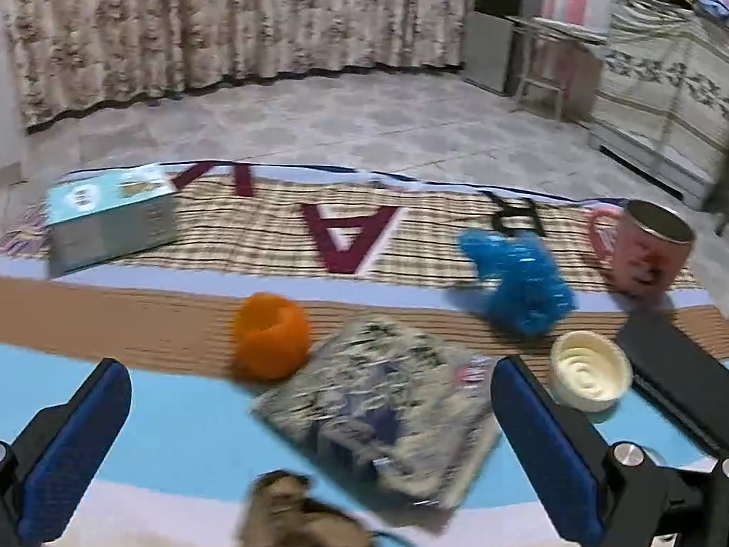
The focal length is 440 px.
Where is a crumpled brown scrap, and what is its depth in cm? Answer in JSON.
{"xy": [300, 528], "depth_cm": 14.8}
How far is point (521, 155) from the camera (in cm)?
176.3
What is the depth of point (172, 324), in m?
0.288
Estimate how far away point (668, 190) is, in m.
1.608
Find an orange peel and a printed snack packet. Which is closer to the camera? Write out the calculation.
Orange peel: at (271, 336), depth ≈ 24.0 cm
Printed snack packet: at (380, 419), depth ≈ 20.9 cm
Depths: 20.9 < 24.0
Closer to the camera: printed snack packet
